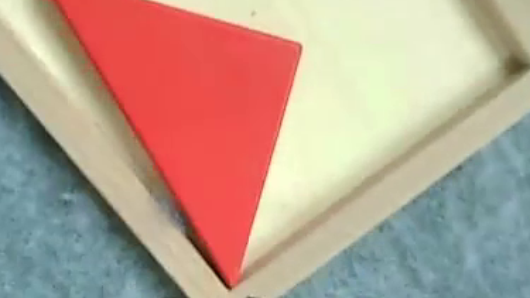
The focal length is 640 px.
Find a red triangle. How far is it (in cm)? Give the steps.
Location: (191, 108)
Edge pixels: (133, 130), (288, 39)
Apparent size = sqrt((288 - 133)**2 + (130 - 39)**2) = 180 px
Real size ~ 4.5 cm
Depth = focal length * real size / apparent size = 640 * 4.5 / 180 = 16.0 cm
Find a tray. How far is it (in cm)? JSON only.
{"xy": [402, 175], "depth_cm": 16.8}
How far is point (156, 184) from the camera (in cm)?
17.1
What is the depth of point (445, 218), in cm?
18.0
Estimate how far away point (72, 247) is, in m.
0.177
